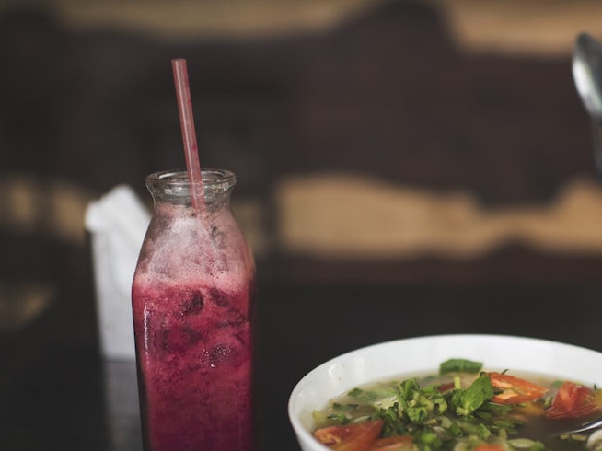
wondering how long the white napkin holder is 11.5 centimeters
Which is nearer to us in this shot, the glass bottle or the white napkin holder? The glass bottle
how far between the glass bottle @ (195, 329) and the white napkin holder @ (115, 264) 23.2 centimeters
